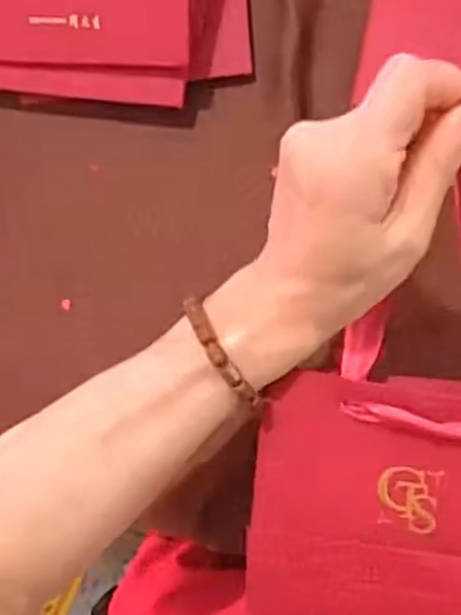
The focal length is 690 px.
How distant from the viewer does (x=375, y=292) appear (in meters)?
0.269

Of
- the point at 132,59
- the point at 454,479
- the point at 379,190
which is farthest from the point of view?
the point at 132,59

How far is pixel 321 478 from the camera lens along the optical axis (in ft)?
0.973

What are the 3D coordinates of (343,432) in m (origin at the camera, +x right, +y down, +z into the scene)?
(0.050, 0.056, 0.294)

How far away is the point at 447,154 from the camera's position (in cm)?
25.2

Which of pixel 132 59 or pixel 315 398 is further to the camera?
pixel 132 59

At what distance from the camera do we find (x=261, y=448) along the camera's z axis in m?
0.303

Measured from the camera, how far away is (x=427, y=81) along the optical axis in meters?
0.242

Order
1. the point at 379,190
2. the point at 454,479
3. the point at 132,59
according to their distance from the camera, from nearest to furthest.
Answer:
1. the point at 379,190
2. the point at 454,479
3. the point at 132,59

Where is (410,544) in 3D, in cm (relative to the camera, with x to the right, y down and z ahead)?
(8.0, 10.6, 28.8)

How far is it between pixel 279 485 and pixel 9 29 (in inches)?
11.99

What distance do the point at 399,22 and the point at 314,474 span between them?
0.255 m

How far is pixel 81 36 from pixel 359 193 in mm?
247

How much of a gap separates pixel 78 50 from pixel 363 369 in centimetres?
25.9

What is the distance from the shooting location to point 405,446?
0.287m

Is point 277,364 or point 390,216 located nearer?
point 390,216

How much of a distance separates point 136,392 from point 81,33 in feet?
0.778

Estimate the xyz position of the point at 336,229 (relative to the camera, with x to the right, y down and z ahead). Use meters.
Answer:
(0.039, -0.026, 0.250)

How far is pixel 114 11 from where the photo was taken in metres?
0.415

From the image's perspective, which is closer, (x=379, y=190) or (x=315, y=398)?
(x=379, y=190)

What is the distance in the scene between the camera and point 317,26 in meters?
0.428

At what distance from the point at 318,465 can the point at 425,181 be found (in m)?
0.127

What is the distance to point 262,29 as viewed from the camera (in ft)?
1.422
